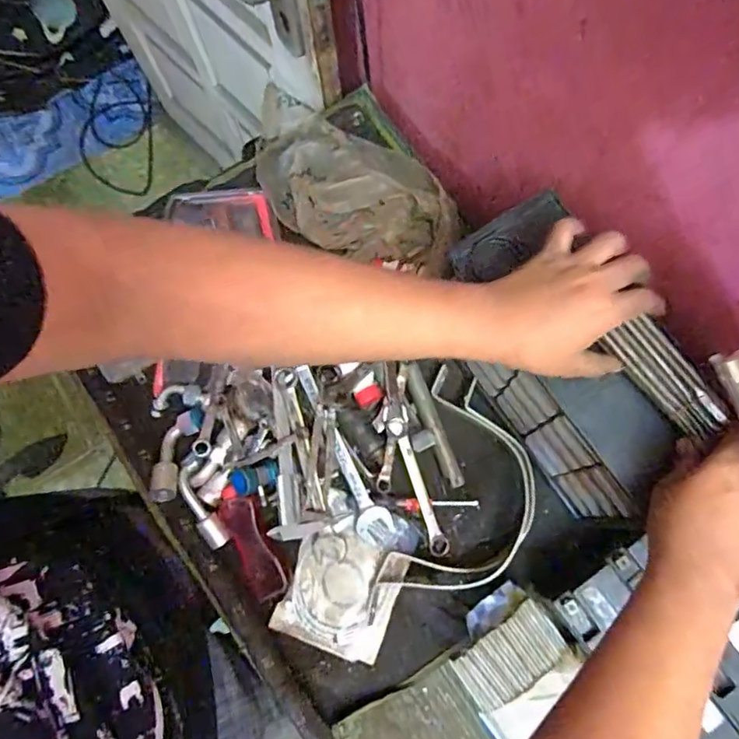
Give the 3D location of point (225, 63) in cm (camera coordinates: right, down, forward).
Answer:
(-26.9, -57.8, 109.2)

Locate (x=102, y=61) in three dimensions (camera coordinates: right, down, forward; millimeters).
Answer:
(-755, -873, 1664)

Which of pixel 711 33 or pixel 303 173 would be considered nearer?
pixel 711 33

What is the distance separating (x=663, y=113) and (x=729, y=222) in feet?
0.318

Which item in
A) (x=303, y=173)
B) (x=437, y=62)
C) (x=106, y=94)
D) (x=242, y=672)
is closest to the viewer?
(x=242, y=672)

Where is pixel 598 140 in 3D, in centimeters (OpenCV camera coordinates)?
(20.2, -20.1, 48.5)

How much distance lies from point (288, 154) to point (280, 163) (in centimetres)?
1.7

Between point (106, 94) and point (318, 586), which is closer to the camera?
point (318, 586)

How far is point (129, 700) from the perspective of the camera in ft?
1.174

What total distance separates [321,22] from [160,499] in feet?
1.952

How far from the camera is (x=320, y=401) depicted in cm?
64.3

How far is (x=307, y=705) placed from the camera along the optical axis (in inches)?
23.73

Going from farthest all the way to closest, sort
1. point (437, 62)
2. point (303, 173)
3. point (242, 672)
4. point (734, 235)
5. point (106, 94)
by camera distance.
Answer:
1. point (106, 94)
2. point (303, 173)
3. point (437, 62)
4. point (242, 672)
5. point (734, 235)

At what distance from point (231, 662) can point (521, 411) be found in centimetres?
41.4

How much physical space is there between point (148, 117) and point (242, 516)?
4.755 ft

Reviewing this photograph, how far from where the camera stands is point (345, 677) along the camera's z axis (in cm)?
61.7

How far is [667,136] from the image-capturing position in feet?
1.370

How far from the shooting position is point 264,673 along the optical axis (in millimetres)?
609

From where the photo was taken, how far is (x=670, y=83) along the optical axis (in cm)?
39.8

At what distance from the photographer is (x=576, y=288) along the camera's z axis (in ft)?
1.323

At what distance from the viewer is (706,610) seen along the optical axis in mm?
333

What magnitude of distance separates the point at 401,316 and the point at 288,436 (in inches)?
12.36
